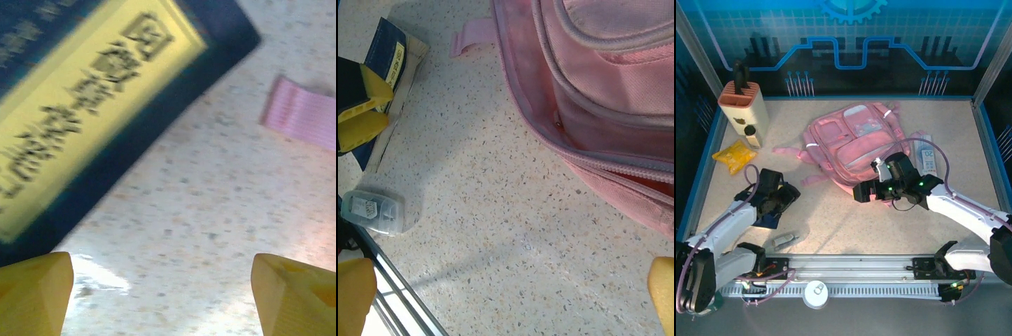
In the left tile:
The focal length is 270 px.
<question>Need to align with the pink strap at pixel column 326, row 126: what's my horizontal and vertical correction? (in mm) Return JSON. Positive means left and up.</question>
<answer>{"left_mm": -89, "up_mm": 26}</answer>
<question>how far ahead along the gripper direction is the pink strap at pixel column 326, row 126
(in mm) Return JSON.</question>
<answer>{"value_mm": 74}</answer>
